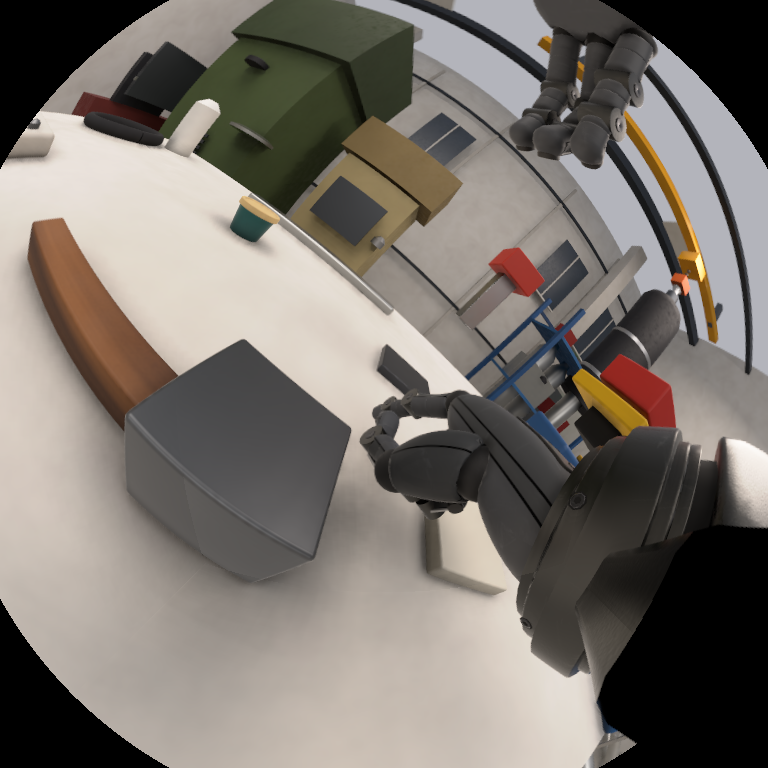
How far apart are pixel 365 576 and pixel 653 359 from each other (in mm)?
3643

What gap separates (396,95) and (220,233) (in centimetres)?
258.1

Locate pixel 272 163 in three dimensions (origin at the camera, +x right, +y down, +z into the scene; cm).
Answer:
(-81.2, -160.6, 133.8)

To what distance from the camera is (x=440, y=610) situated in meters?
0.12

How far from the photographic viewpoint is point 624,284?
10.498 feet

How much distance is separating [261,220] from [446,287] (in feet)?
15.73

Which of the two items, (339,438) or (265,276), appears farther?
(265,276)

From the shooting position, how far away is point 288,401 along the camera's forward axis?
0.299 feet

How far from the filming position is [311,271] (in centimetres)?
43.1

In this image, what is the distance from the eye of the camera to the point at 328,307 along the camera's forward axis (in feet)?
1.18

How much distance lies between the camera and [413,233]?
13.927ft

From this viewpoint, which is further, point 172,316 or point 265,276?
point 265,276

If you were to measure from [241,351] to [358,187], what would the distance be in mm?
2070

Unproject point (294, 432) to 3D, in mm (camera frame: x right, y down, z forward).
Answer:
(-29, 16, 83)

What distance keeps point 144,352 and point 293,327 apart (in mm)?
173

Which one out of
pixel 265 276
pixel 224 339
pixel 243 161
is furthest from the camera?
pixel 243 161

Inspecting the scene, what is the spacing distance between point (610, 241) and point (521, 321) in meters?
3.09

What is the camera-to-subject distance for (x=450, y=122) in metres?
3.02

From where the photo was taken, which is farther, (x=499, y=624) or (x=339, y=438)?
(x=499, y=624)

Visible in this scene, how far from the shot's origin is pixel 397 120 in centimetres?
322.5

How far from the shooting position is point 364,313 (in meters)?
0.48

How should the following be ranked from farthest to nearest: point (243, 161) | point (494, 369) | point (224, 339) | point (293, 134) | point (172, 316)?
point (494, 369)
point (293, 134)
point (243, 161)
point (224, 339)
point (172, 316)

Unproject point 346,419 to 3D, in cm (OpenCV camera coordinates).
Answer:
(-2.9, 2.8, 20.3)
